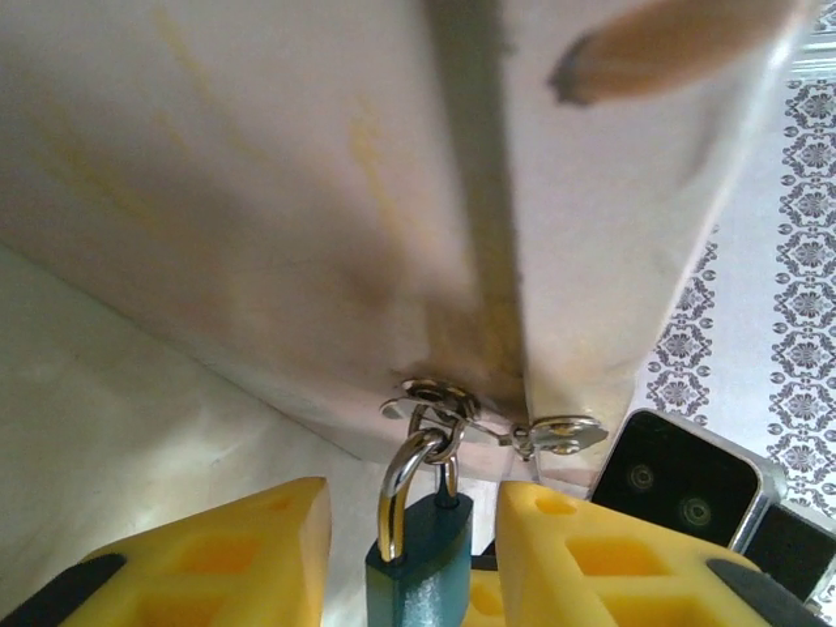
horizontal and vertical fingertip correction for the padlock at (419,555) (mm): right: 1, down: 7
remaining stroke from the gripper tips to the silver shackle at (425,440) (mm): 7
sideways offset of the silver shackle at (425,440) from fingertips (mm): right: 2
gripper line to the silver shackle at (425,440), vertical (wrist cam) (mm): up: 9
